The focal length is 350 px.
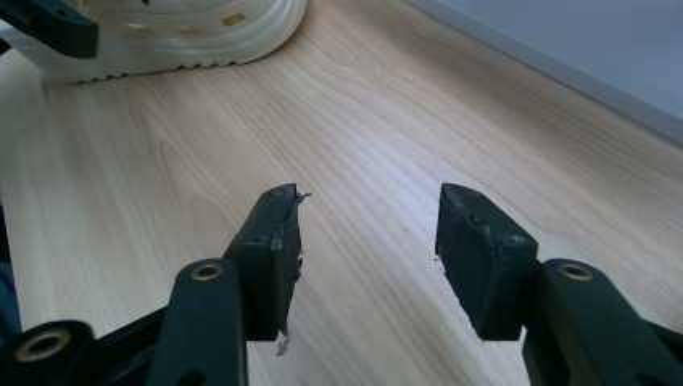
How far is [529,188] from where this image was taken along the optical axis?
0.167 m

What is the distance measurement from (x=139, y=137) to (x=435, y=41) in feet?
0.713

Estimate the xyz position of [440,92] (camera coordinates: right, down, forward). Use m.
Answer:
(0.058, -0.059, 0.205)

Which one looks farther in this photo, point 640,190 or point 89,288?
point 89,288

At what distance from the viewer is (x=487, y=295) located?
75 mm

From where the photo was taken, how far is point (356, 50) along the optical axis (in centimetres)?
23.7

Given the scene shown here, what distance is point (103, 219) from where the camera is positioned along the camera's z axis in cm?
22.7

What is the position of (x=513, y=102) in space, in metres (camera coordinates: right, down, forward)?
(0.094, -0.049, 0.190)

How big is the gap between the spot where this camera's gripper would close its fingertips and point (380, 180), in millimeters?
79

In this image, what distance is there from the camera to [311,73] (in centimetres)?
23.8

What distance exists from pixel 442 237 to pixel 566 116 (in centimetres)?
13.0

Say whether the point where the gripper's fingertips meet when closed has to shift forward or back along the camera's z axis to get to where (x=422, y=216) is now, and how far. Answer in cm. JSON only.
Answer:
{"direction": "forward", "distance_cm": 6.3}

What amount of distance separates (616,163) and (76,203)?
0.323m

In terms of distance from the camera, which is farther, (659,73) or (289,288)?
(659,73)

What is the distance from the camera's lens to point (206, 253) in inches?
7.76

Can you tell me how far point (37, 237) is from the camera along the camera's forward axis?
0.236 meters

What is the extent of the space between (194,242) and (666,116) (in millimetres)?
244

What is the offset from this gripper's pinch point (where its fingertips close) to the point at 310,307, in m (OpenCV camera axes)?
(-0.024, 0.049, 0.057)

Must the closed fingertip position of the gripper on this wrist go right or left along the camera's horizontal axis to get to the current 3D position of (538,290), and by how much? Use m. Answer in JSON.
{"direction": "right", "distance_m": 0.030}

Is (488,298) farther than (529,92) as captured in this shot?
No

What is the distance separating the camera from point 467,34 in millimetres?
219

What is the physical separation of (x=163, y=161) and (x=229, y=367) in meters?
0.220

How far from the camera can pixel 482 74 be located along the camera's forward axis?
0.666ft

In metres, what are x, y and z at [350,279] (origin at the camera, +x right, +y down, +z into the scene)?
(0.005, 0.042, 0.170)

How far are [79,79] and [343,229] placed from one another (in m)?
0.277

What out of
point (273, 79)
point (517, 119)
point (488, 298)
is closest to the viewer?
point (488, 298)

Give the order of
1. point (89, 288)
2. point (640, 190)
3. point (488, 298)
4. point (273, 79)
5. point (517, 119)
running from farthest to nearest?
1. point (273, 79)
2. point (89, 288)
3. point (517, 119)
4. point (640, 190)
5. point (488, 298)
